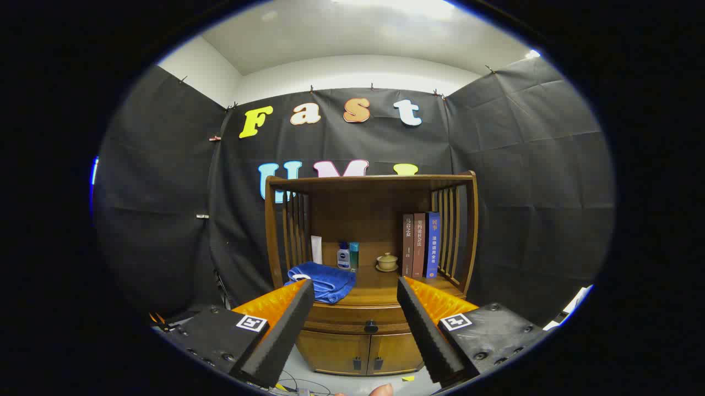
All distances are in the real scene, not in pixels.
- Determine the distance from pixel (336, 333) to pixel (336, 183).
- Somewhere around 500 mm.
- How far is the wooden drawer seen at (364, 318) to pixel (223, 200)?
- approx 1294 mm
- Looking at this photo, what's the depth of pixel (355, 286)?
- Roughly 549 mm.
